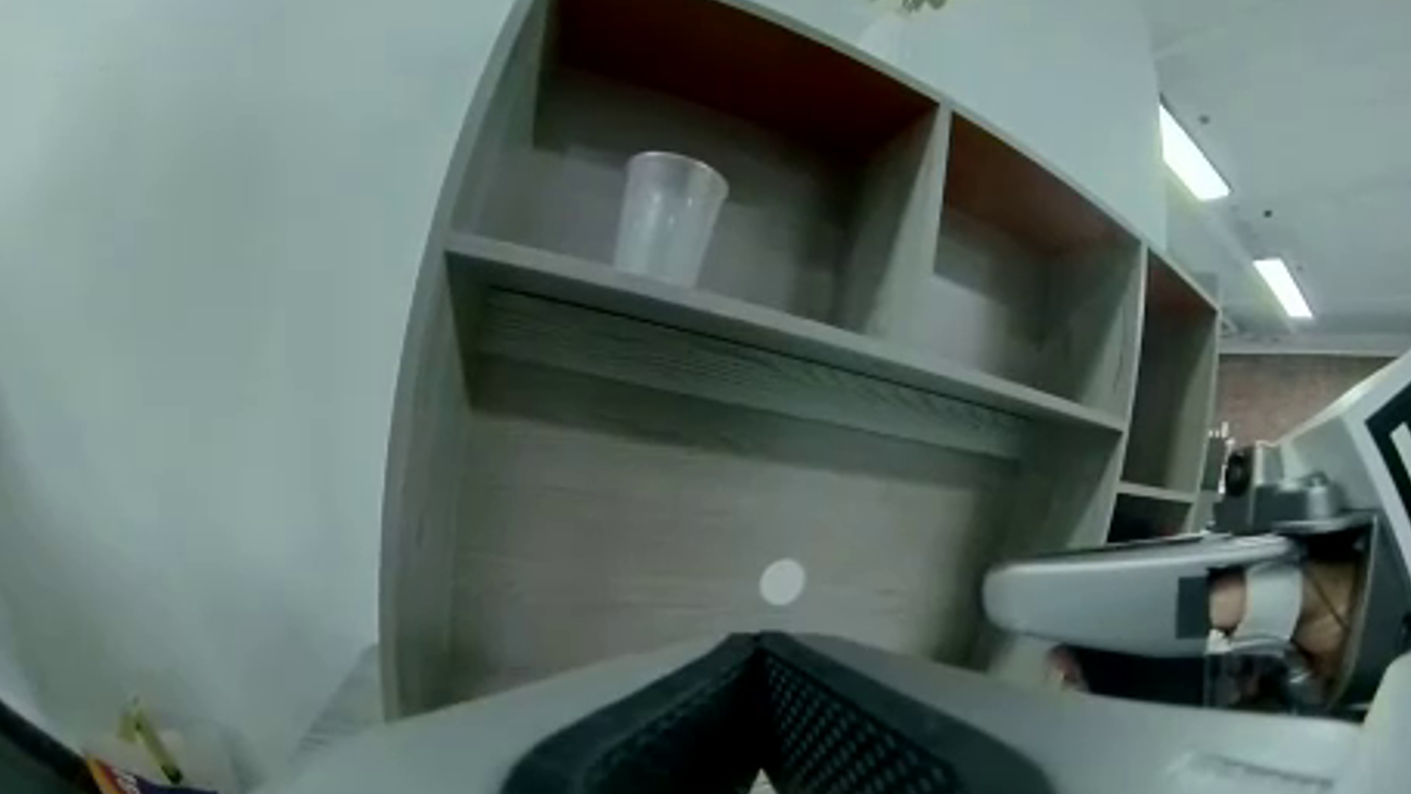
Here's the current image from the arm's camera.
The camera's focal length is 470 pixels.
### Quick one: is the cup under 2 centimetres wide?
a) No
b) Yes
a

